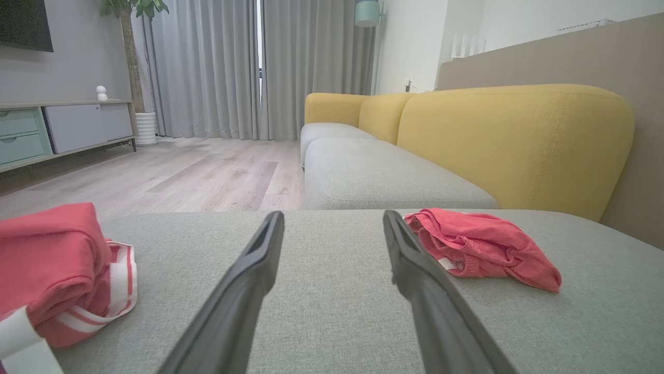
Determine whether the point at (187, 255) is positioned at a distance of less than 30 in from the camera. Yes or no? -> Yes
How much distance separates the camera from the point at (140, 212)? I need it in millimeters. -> I'd estimate 1279 mm.
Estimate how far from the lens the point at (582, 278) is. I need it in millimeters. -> It's about 319 mm away.
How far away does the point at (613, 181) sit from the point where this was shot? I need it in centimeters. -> 69.8 cm or so.
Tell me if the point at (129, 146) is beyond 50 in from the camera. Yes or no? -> Yes
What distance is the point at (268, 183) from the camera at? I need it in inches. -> That's 71.7 in.
